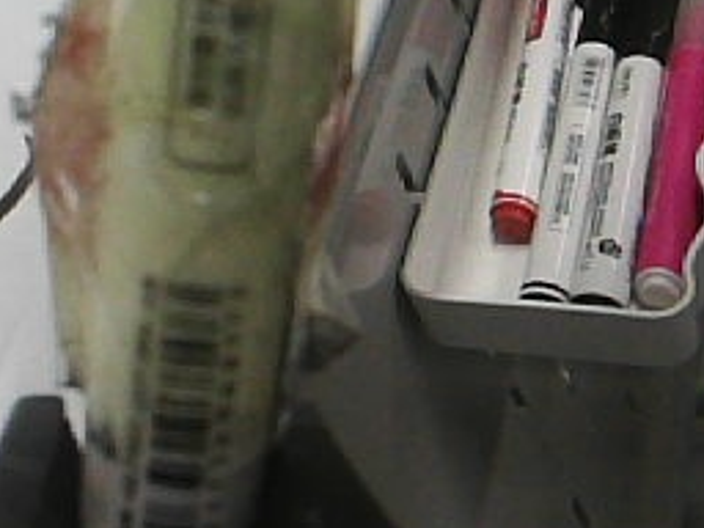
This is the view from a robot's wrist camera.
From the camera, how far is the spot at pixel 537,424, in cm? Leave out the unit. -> 54.2
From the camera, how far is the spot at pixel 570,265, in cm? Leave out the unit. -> 42.0
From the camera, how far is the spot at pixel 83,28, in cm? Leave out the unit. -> 8.5
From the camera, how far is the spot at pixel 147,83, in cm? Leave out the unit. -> 8.1
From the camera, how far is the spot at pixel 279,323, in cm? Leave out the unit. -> 9.0
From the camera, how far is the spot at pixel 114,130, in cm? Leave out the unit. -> 8.3
